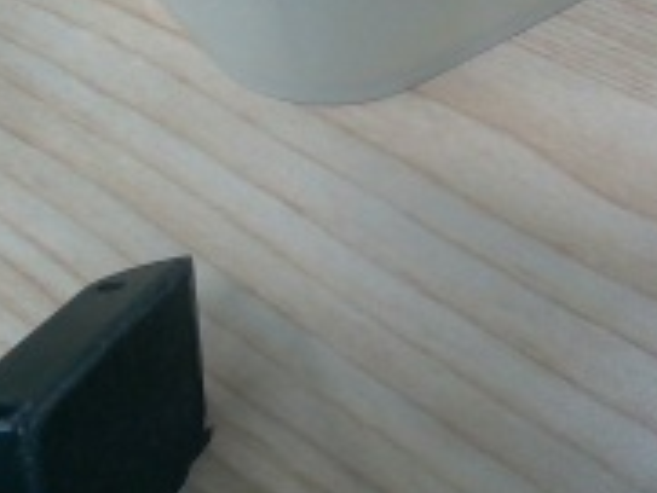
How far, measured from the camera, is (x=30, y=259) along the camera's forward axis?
0.120 meters

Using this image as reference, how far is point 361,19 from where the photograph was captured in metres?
0.113

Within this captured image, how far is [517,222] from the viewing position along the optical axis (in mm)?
113

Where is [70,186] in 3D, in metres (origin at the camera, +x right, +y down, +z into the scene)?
(-0.038, -0.009, 0.126)

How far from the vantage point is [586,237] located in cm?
11.0

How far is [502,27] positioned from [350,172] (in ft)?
0.118

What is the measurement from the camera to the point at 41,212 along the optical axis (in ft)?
0.407

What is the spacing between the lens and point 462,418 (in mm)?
100

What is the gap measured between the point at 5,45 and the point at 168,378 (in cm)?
8.5

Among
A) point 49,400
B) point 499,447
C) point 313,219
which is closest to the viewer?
point 49,400

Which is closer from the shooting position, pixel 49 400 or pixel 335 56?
pixel 49 400

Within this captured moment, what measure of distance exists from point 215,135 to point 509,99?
0.047 meters

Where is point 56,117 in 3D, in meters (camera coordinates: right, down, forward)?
(-0.043, -0.020, 0.133)

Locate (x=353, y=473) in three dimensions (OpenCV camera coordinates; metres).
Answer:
(0.003, 0.028, 0.098)

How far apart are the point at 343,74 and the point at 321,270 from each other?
3.1cm

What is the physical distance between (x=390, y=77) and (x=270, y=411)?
54 mm

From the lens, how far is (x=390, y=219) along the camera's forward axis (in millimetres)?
116

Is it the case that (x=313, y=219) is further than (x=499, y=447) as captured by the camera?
Yes

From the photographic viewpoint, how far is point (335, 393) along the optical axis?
10.4 cm

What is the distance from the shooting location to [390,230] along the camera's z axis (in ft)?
0.377

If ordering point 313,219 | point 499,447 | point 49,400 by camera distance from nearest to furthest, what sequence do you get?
point 49,400, point 499,447, point 313,219

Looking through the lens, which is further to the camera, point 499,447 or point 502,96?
point 502,96
